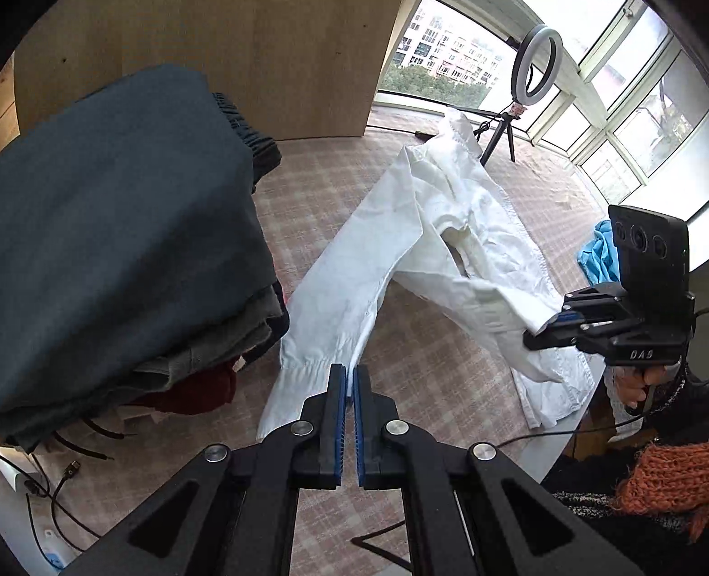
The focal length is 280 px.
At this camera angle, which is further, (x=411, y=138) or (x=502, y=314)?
(x=411, y=138)

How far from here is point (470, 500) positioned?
53 mm

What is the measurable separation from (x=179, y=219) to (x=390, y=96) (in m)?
0.67

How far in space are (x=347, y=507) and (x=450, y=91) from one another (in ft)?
3.03

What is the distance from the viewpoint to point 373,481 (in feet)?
0.21

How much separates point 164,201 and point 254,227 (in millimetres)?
46

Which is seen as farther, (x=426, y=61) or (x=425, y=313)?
(x=426, y=61)

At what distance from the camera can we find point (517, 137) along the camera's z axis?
0.86 meters

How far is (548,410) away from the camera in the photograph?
31.2 cm

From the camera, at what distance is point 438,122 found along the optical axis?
24.31 inches

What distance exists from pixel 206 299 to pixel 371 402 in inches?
3.22

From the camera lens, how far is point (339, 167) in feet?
1.28

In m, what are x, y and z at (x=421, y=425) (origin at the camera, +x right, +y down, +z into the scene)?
(0.069, 0.139, 0.255)

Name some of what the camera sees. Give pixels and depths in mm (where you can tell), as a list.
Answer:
- blue cloth (598, 254)
- pink checked bed cover (318, 182): 361 mm
- white long-sleeved shirt (427, 227)
- tripod (536, 64)
- wooden headboard (219, 50)

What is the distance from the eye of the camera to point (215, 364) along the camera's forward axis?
12.9cm

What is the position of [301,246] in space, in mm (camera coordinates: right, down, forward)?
(-59, -46, 305)

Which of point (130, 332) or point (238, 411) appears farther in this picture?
point (238, 411)

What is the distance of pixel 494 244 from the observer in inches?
16.20
